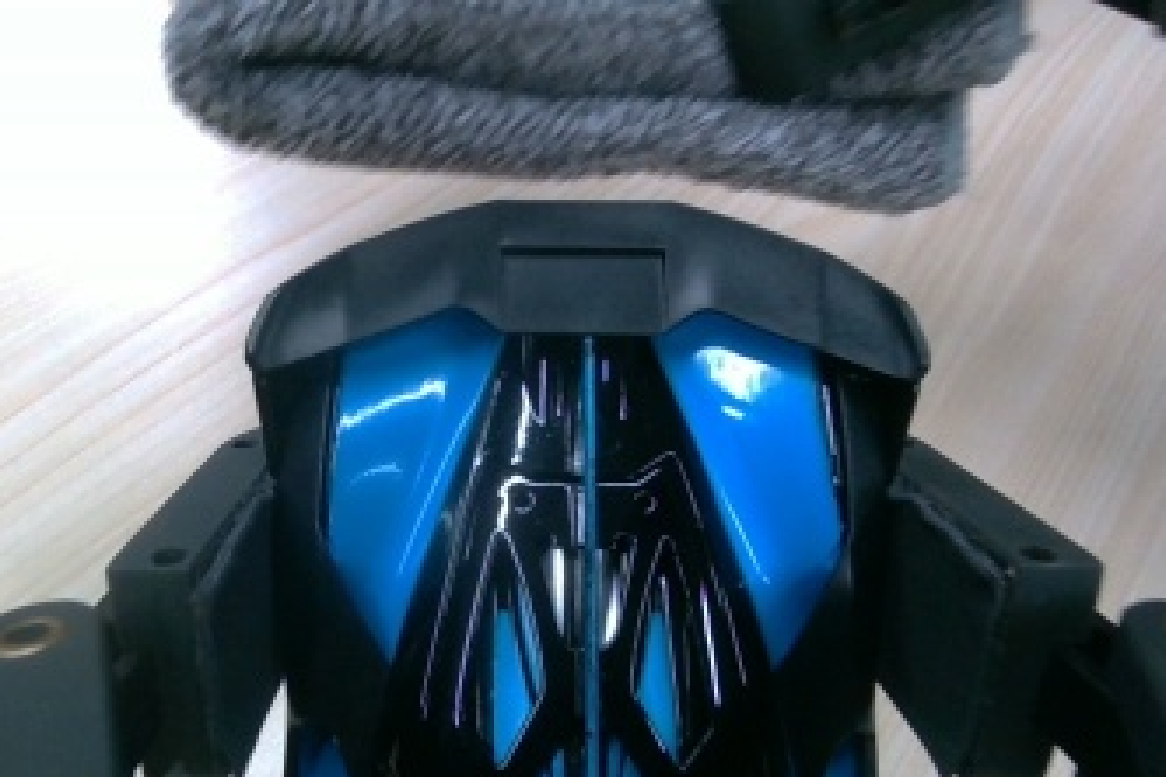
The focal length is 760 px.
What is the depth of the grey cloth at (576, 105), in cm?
13.6
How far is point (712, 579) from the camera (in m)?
0.072
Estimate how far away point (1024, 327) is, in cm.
24.0
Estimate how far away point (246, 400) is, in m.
0.206
